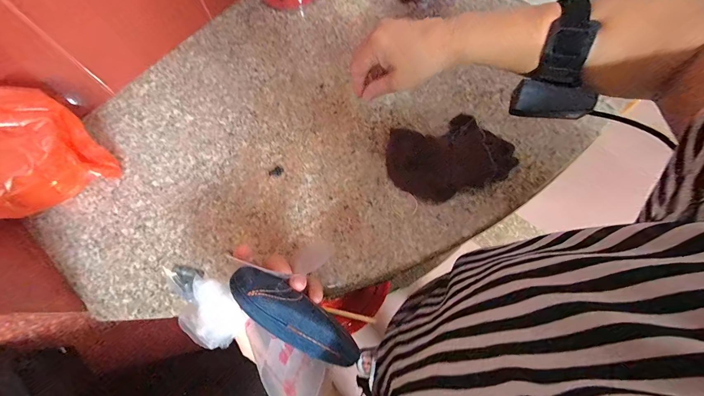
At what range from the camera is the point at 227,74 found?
47.2 centimetres

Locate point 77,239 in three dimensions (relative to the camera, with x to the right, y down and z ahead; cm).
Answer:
(-35.3, 5.3, 38.9)

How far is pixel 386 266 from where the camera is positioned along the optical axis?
0.361m

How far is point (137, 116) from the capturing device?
17.80 inches

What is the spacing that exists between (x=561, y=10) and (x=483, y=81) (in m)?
0.180

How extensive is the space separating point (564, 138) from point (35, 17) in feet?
2.229

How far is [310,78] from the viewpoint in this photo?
462mm

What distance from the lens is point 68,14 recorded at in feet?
1.242

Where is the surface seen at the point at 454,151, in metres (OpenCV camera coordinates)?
(0.138, -0.063, 0.408)

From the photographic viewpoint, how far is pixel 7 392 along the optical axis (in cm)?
27.2

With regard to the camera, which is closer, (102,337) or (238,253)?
(238,253)

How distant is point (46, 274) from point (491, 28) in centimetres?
65.1

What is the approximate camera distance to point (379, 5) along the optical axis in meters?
0.514

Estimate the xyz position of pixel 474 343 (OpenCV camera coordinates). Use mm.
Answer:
(101, 120, 249)

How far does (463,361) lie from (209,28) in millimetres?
595

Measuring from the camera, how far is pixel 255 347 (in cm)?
24.1

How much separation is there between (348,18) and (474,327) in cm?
49.2

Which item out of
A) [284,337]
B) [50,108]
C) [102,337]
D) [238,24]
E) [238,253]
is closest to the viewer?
[284,337]

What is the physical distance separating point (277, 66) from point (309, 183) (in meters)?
0.208

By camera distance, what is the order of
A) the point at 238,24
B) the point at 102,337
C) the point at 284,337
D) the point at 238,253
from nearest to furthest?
the point at 284,337 < the point at 238,253 < the point at 102,337 < the point at 238,24

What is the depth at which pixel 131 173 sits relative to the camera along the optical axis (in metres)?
0.419

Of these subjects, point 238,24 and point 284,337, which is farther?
point 238,24
